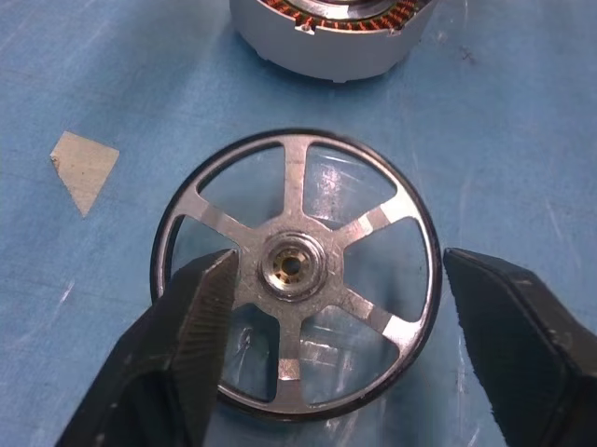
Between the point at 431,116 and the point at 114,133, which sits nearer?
the point at 114,133

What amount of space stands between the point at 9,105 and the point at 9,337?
3.64 inches

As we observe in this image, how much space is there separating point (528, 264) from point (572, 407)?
10.2 cm

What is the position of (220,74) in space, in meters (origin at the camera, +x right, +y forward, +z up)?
(-0.036, 0.163, 0.070)

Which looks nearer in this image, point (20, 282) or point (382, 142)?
point (20, 282)

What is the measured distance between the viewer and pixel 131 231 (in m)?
0.128

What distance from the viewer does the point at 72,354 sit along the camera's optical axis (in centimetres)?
11.1

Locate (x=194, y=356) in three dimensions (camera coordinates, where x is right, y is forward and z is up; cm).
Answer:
(-2.0, 6.8, -2.4)

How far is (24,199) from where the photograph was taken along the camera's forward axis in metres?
0.128

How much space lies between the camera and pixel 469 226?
15.0cm

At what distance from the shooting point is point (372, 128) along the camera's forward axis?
163mm

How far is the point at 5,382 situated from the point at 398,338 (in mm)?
115

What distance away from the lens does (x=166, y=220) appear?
115 millimetres

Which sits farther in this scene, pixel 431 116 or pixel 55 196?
pixel 431 116

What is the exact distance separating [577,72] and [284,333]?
22.8cm

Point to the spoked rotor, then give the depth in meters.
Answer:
[293, 270], 0.104 meters

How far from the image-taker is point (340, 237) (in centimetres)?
10.6

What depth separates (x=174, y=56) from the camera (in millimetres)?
164
